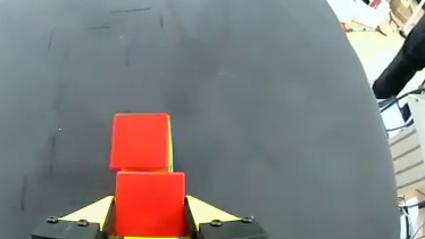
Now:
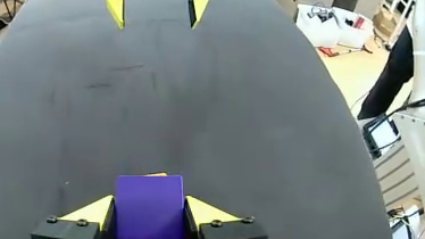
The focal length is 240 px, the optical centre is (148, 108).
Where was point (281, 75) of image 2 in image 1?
[298, 32]
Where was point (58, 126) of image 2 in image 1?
[54, 69]
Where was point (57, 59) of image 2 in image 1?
[58, 3]
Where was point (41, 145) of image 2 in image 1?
[35, 89]
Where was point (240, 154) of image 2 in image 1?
[252, 107]
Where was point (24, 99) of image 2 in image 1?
[21, 43]
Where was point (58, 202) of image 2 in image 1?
[49, 150]
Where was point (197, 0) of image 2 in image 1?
out of view
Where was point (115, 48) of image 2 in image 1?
out of view
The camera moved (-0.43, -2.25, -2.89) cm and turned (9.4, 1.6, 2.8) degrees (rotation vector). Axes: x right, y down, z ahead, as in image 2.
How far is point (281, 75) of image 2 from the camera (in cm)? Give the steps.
In image 1: (298, 32)
Lens distortion: too large to triangulate
Depth: about 36.2 cm
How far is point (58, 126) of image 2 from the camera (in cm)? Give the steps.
In image 1: (54, 69)
Lens distortion: too large to triangulate
Depth: about 32.6 cm
